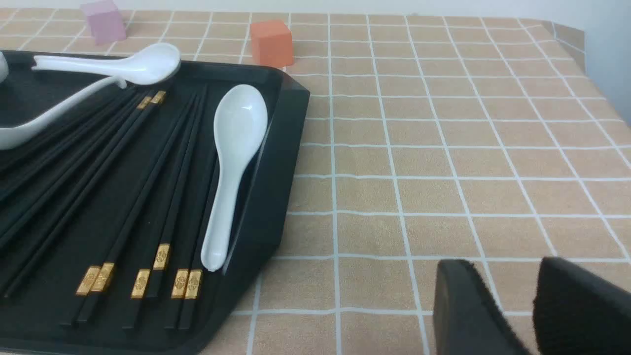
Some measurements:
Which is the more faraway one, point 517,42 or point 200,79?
point 517,42
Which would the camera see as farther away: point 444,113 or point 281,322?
point 444,113
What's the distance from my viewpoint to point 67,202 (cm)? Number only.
33.9
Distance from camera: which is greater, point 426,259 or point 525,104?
point 525,104
